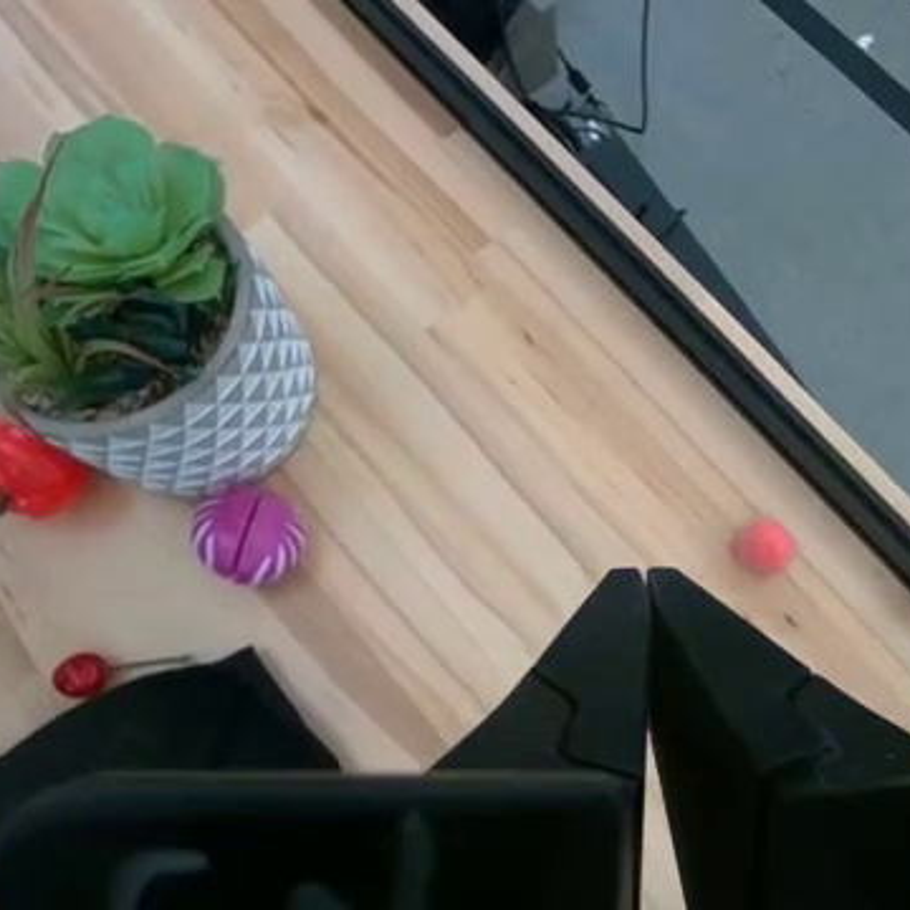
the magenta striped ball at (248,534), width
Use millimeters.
53

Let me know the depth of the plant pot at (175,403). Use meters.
0.345

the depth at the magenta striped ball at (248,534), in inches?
16.3

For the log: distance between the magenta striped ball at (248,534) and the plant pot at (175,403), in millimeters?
92

